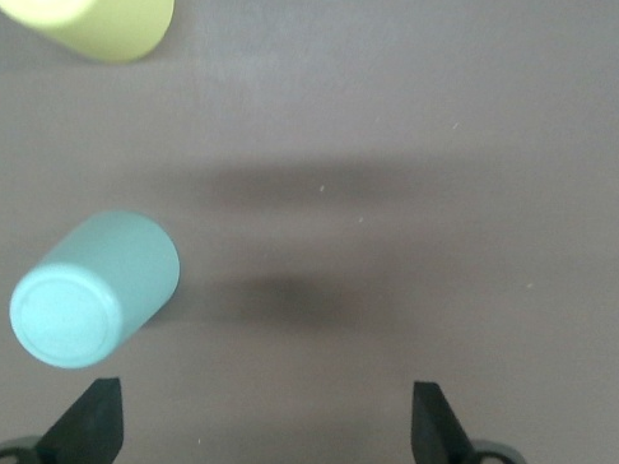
Input: Of left or right, which half of the picture contains the light blue cup?
A: right
B: left
Output: B
Input: After the wrist spins the camera 360 degrees about its viewing axis, where does the light blue cup appear, right or left?
A: right
B: left
Output: B
